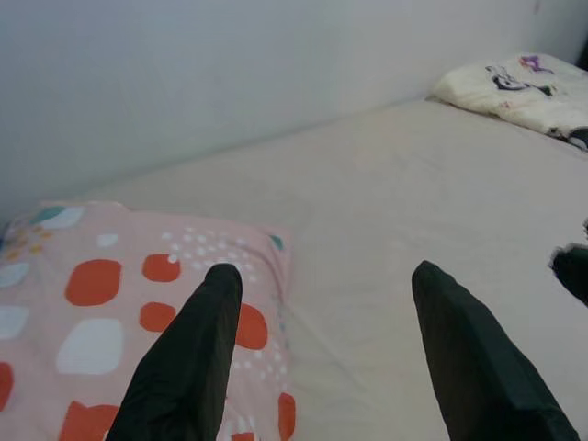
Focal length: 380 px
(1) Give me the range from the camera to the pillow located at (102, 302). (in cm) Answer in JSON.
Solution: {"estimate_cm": 33.5}
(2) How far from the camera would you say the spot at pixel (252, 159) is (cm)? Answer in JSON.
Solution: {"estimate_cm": 88.8}
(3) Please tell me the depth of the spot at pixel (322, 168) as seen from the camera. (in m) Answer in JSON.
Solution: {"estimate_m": 0.854}
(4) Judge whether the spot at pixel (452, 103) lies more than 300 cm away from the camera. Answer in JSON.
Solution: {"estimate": false}
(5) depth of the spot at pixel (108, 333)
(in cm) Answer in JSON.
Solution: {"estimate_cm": 31.4}
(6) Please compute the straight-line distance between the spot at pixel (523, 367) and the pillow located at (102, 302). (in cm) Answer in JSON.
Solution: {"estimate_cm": 34.7}
